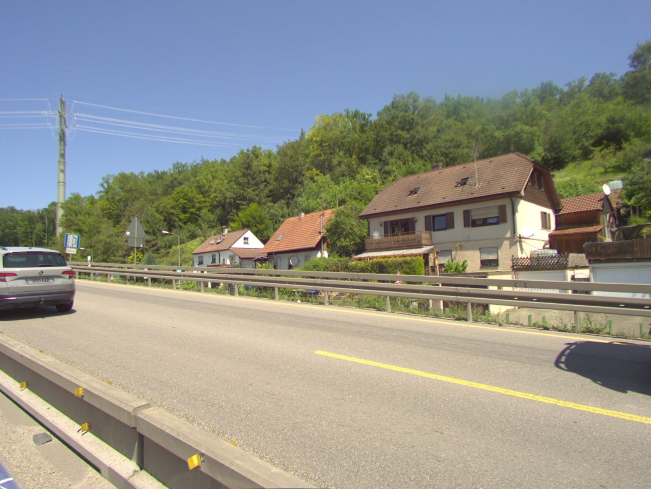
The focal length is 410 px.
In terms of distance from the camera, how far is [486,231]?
2910 cm

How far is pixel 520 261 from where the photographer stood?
2615 cm

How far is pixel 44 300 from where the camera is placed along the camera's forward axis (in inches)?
292

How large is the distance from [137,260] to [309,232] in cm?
3074

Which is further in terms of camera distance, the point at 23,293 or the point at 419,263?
the point at 419,263

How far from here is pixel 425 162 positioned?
214 feet

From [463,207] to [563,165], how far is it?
42.8m

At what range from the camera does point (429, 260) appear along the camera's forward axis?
31.9 m

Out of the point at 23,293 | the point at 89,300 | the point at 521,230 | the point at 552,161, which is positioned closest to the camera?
the point at 23,293

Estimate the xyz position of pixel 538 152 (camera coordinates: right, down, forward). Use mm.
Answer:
(31625, -13290, 63264)

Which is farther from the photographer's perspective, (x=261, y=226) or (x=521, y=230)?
(x=261, y=226)

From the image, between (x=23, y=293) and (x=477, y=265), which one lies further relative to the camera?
(x=477, y=265)

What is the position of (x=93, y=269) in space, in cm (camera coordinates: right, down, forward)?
(-495, 53, 830)

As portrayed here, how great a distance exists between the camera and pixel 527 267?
2601cm

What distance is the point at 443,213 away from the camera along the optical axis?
103 ft

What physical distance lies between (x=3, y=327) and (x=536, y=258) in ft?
85.9

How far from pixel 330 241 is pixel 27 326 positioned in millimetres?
31800

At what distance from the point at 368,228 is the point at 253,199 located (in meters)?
42.2

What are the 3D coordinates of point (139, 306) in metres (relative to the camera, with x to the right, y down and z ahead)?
(-5.20, 1.68, 10.95)

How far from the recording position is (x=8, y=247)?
832 cm

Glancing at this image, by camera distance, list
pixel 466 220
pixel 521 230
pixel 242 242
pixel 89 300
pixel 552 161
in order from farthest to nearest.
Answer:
pixel 552 161 > pixel 242 242 > pixel 466 220 > pixel 521 230 > pixel 89 300

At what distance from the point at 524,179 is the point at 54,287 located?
28.3 m

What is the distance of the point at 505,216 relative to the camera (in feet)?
92.7
